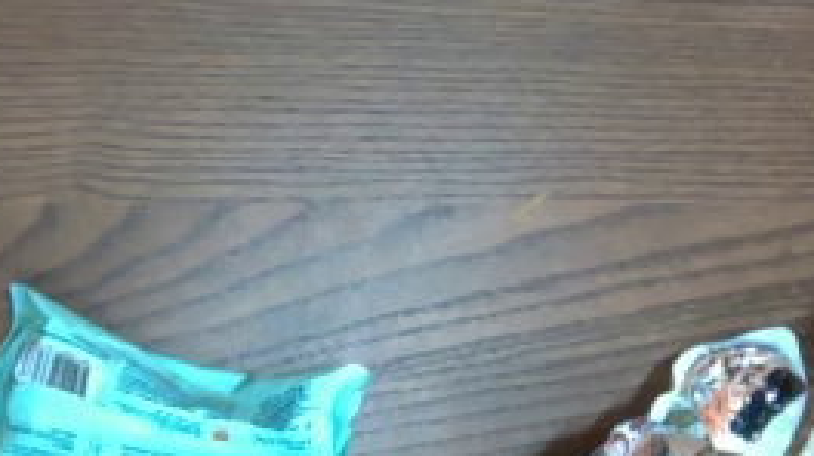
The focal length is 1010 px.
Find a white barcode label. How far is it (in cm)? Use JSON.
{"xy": [57, 365], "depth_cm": 32.4}
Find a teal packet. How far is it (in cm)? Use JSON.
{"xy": [131, 442], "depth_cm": 32.1}
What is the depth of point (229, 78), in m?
0.370
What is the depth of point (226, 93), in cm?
36.9
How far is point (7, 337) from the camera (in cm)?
35.2
